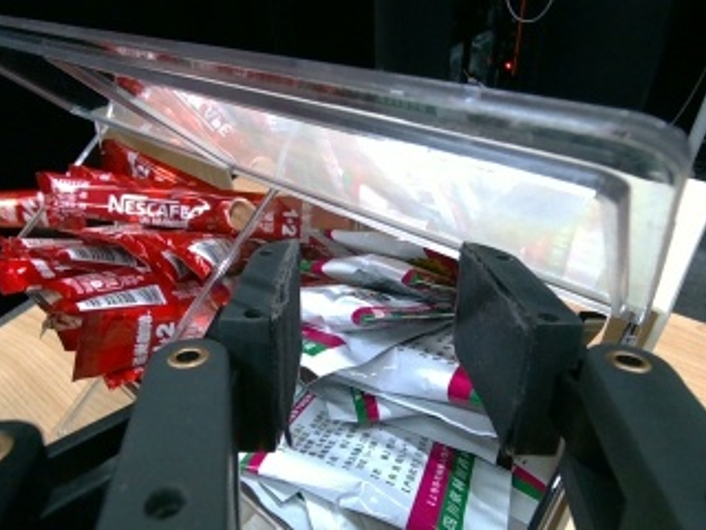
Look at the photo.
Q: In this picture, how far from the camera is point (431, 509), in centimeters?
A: about 12.8 centimeters
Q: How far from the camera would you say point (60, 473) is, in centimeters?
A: about 6.1 centimeters
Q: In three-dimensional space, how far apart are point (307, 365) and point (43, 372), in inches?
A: about 16.4 inches
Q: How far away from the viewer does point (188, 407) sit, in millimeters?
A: about 60 millimeters
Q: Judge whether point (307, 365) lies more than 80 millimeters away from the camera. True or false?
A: true
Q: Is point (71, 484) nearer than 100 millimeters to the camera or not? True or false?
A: true
